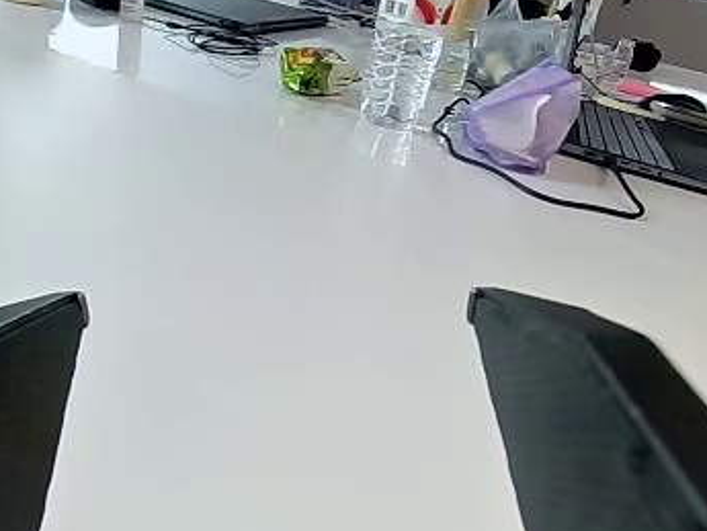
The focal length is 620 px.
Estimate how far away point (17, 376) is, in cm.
8.0
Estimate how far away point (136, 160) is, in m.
0.44
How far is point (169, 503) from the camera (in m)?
0.20
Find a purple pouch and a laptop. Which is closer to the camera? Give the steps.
Purple pouch: pixel (519, 128), depth ≈ 57.8 cm
Laptop: pixel (673, 154), depth ≈ 72.2 cm
Compare the depths: 57.8 < 72.2
Answer: purple pouch
